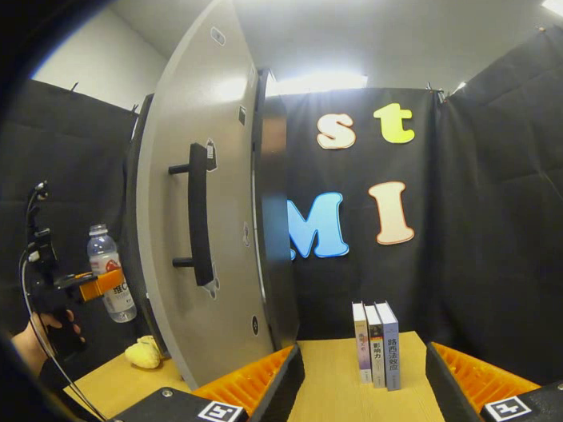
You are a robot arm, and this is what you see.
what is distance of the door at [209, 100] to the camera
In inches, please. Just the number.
12.8
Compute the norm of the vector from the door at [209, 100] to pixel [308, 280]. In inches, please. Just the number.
34.7
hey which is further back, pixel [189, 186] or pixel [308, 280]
pixel [308, 280]
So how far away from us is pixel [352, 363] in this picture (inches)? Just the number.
24.6
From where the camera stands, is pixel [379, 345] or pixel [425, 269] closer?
pixel [379, 345]
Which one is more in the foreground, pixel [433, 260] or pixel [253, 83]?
pixel [253, 83]
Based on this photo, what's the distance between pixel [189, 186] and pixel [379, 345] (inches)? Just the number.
20.9
